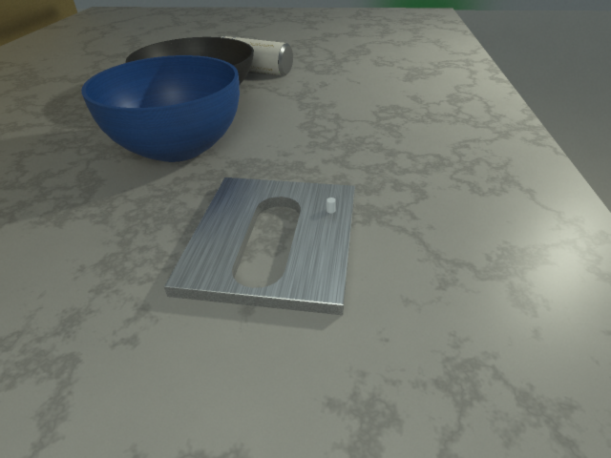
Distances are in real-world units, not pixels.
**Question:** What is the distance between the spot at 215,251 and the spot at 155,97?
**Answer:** Approximately 29.7cm

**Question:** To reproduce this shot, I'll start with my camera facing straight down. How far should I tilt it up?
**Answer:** Approximately 51°

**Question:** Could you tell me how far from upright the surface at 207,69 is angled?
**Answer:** Approximately 4°

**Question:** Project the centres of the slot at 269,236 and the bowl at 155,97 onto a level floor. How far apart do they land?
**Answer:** Approximately 22.9cm

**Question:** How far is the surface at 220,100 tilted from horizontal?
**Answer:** Approximately 88°

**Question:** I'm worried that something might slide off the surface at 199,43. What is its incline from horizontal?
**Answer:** Approximately 74°

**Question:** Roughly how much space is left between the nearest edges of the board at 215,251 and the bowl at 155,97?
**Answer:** Approximately 4.9cm

